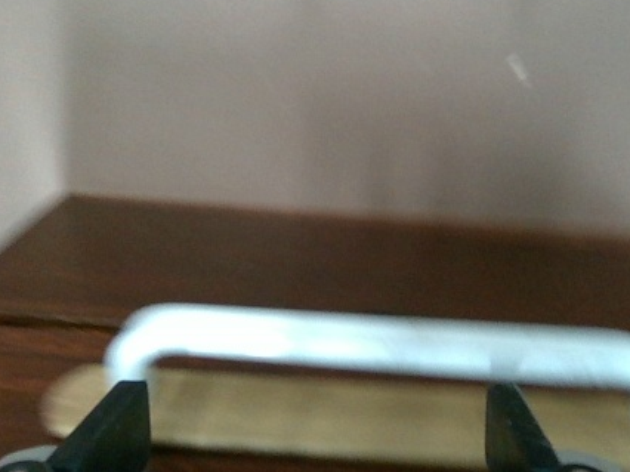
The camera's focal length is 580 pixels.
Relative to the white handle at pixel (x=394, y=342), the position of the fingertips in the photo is lower.
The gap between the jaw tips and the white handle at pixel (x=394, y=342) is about 3.1 centimeters.
